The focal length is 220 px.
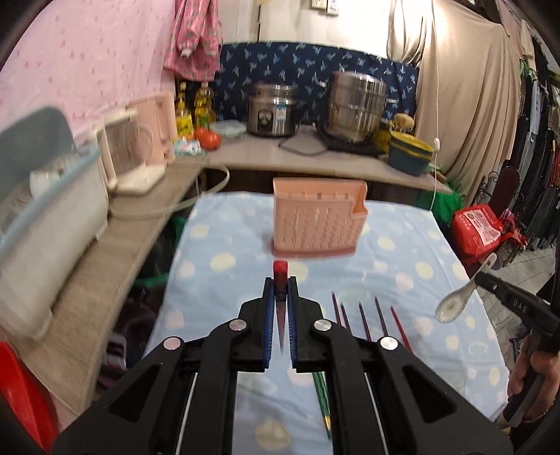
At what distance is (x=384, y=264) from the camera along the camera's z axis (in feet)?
1.410

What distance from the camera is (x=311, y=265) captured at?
0.425 m

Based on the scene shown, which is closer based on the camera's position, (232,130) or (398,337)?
(398,337)

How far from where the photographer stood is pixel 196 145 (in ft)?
2.454

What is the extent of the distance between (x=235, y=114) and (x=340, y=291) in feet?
3.898

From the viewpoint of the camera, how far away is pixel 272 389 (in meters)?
0.238

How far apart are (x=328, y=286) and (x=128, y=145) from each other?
59.3 cm

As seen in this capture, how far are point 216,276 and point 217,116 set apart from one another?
1.144m

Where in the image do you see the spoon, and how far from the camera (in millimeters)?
(455, 303), 174 millimeters

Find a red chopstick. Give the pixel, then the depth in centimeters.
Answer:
(280, 268), 11.6 centimeters

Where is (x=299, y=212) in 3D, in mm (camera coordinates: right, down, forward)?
(33, -26, 371)

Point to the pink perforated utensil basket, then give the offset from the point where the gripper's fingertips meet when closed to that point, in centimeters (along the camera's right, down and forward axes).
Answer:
[316,224], offset (6.7, -4.0, 26.1)

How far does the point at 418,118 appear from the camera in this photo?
0.940 metres

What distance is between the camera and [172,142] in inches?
24.35

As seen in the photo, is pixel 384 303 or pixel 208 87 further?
pixel 208 87

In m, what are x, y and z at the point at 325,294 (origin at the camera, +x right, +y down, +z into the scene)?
(0.082, 0.122, 0.372)

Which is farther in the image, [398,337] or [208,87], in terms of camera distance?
[208,87]

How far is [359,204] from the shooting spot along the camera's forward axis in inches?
16.88

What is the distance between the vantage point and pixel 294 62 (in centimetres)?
92.0

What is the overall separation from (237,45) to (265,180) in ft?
2.696
